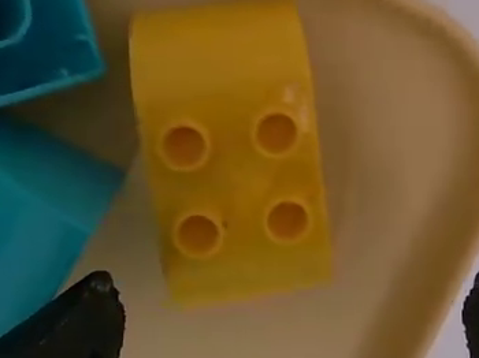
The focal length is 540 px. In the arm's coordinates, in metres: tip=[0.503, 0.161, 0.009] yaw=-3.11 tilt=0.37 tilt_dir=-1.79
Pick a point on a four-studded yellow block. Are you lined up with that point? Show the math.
Four-studded yellow block: at (242, 160)
Going straight down, the gripper lands at: (287, 286)
Offset right in the image ≈ -0.008 m
Offset up in the image ≈ 0.025 m
Image right, in the arm's axes = (cos(yaw), sin(yaw)) = (cos(-3.11), sin(-3.11)) = (-1.000, -0.032)
Image up, in the arm's axes = (-sin(yaw), cos(yaw)) = (0.032, -1.000)
Move = offset right · image right + offset up · image up = -0.008 · (-1.000, -0.032) + 0.025 · (0.032, -1.000) = (0.009, -0.025) m
Target = tip + move = (0.503, 0.161) + (0.009, -0.025) = (0.512, 0.136) m
Length of the move = √(0.009² + (-0.025)²) = 0.027 m
Lined up (within 0.02 m)? 0.027 ≥ 0.02, so no
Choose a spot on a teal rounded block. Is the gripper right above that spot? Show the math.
Teal rounded block: at (4, 228)
Going straight down, the gripper lands at: (287, 286)
Offset right in the image ≈ -0.049 m
Offset up in the image ≈ 0.015 m
Image right, in the arm's axes = (cos(yaw), sin(yaw)) = (cos(-3.11), sin(-3.11)) = (-1.000, -0.032)
Image up, in the arm's axes = (-sin(yaw), cos(yaw)) = (0.032, -1.000)
Move = offset right · image right + offset up · image up = -0.049 · (-1.000, -0.032) + 0.015 · (0.032, -1.000) = (0.049, -0.013) m
Target = tip + move = (0.503, 0.161) + (0.049, -0.013) = (0.552, 0.148) m
Length of the move = √(0.049² + (-0.013)²) = 0.051 m
Lined up (within 0.02 m)? 0.051 ≥ 0.02, so no
